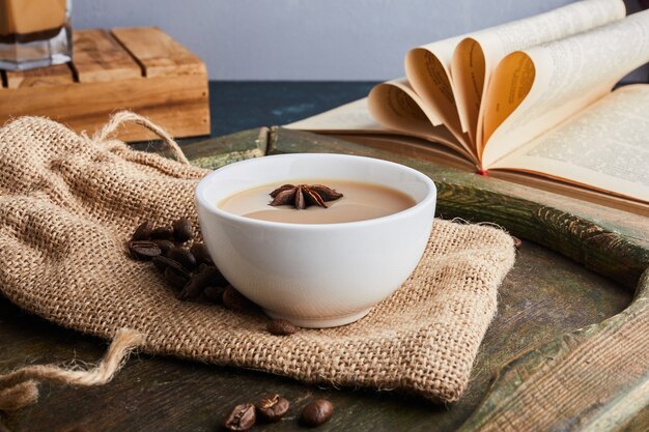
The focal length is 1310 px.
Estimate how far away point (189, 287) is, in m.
0.541
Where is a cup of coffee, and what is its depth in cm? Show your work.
Location: (315, 232)
Edge pixels: (201, 230), (429, 232)
Span in the image = sqrt((429 - 201)^2 + (232 - 230)^2) = 228 px
Real span: about 9.0 cm
Distance = focal length * real span / span in the image = 1310 * 9.0 / 228 = 51.7 cm
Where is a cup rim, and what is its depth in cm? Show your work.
Location: (314, 226)
Edge pixels: (194, 195), (434, 195)
Span in the image = 434 - 194 = 240 px
Real span: about 9.5 cm
Distance = focal length * real span / span in the image = 1310 * 9.5 / 240 = 51.9 cm
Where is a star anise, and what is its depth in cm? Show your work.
Location: (304, 195)
Edge pixels: (271, 196), (341, 195)
Span in the image = sqrt((341 - 271)^2 + (196 - 195)^2) = 70 px
Real span: about 2.9 cm
Distance = focal length * real span / span in the image = 1310 * 2.9 / 70 = 54.3 cm
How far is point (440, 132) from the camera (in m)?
0.760
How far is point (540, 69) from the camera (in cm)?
72.5
